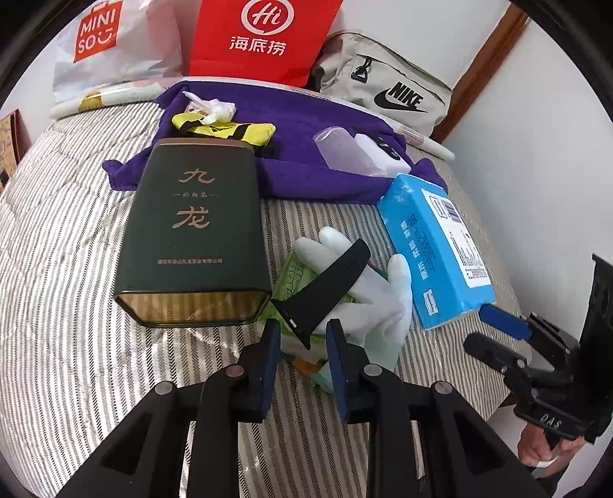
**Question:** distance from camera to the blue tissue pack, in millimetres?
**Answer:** Approximately 171 millimeters

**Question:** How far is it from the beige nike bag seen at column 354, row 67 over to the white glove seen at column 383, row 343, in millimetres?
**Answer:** Approximately 472 millimeters

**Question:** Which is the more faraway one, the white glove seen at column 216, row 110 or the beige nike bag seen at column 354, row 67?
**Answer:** The beige nike bag

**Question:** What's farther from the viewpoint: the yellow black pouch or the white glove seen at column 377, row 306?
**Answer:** The yellow black pouch

